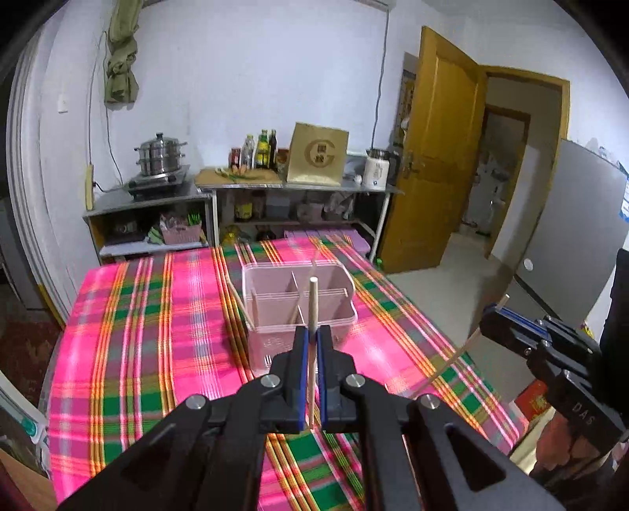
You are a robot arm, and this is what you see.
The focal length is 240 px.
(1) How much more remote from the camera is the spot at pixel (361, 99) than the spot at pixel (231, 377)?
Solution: About 104 centimeters.
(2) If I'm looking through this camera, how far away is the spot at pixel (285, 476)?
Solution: About 21 centimeters.
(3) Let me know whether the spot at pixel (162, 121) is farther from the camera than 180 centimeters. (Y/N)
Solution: N.
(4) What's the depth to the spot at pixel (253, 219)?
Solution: About 152 centimeters.
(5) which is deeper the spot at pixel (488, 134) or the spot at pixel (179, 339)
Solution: The spot at pixel (488, 134).
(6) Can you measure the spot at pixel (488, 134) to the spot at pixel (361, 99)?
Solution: About 255 centimeters.
